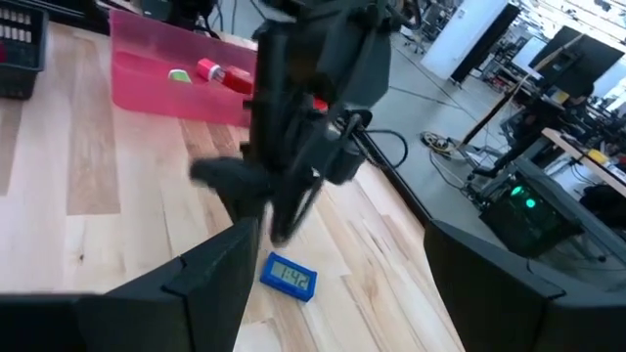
Can you estimate how long the blue rectangular plastic clock at pixel (286, 277) is? Answer in cm.
Answer:
6.2
Depth check: which is nearer the camera, the blue rectangular plastic clock at pixel (286, 277) or the pink tray at pixel (155, 48)?
Answer:
blue rectangular plastic clock
What width must the gripper clear to close on the blue rectangular plastic clock at pixel (286, 277)? Answer in cm.
Answer:
3.4
Please compute the straight-line distance between the blue rectangular plastic clock at pixel (286, 277) and the pink tray at pixel (155, 48). Answer in cm.
Answer:
48.3
